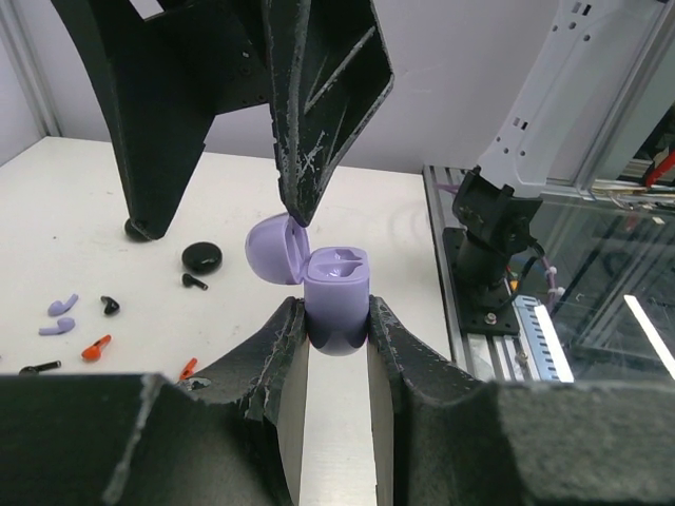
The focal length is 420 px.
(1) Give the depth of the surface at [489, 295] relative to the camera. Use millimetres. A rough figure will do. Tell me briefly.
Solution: 513 mm.
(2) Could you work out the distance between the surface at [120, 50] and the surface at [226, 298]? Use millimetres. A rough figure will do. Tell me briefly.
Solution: About 357 mm, straight-line.
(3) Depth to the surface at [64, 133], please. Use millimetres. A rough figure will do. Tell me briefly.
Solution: 797 mm or so.
